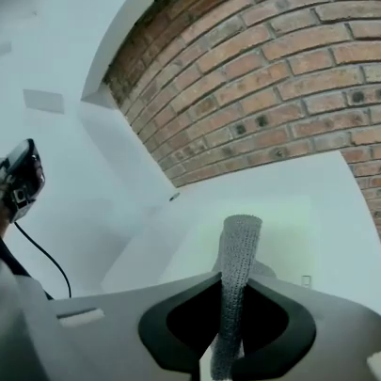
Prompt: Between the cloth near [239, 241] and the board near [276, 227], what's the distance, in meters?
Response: 0.215 m.

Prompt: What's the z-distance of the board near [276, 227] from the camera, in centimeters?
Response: 24.4 cm.

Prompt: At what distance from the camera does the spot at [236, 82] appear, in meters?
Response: 0.361 m.

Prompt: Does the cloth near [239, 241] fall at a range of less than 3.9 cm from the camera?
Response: No.

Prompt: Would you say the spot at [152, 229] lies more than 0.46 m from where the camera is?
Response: Yes.

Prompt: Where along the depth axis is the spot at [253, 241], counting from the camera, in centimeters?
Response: 8.2 cm.

